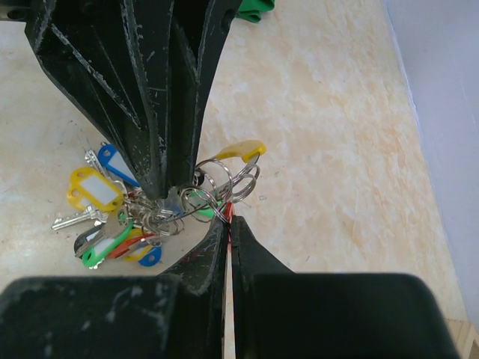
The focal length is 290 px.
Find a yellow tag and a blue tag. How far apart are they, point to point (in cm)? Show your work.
Yellow tag: pixel (87, 179), depth ≈ 23.3 cm
Blue tag: pixel (152, 258), depth ≈ 24.8 cm
Gap in the image plane ≈ 8.2 cm
Depth gap = 24.8 − 23.3 = 1.5 cm
Distance = √(gap in the image plane² + depth gap²) = √(8.2² + 1.5²) = 8.3 cm
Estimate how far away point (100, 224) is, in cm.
23.2
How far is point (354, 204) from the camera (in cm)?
41.1
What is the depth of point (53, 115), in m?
0.24
